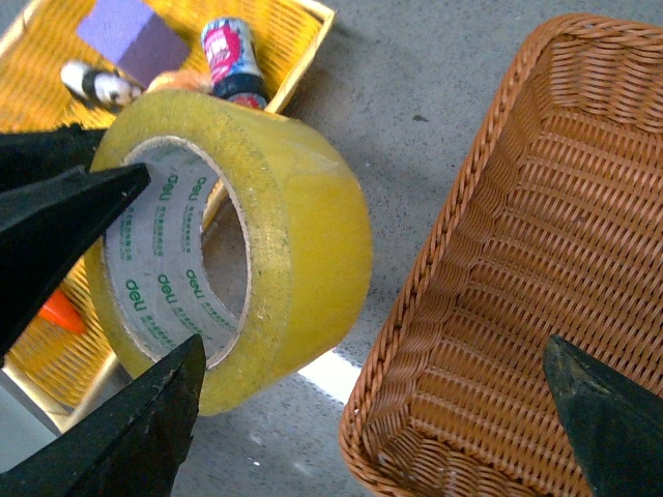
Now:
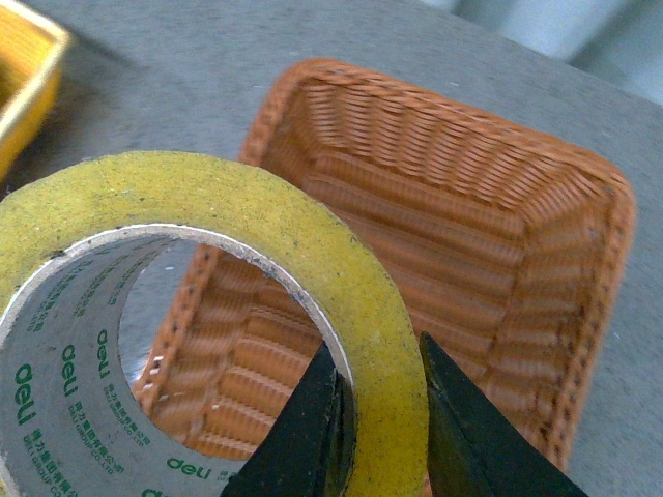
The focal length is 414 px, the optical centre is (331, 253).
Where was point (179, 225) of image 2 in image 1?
moved
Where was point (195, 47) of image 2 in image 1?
[420, 19]
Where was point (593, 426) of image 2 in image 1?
out of view
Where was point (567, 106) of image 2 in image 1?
out of view
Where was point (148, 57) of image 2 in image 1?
[378, 32]
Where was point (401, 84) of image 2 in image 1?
out of view
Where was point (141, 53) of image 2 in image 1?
[372, 29]
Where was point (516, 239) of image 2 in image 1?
out of view
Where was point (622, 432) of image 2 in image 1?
out of view
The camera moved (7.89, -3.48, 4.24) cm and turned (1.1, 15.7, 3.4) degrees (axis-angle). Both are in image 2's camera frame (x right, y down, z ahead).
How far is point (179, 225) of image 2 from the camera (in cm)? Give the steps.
In image 1: it moved, so can't triangulate
Estimated depth ≈ 8.1 cm
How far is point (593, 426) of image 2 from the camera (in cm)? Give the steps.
In image 1: out of view, so can't triangulate
Estimated depth ≈ 29.5 cm
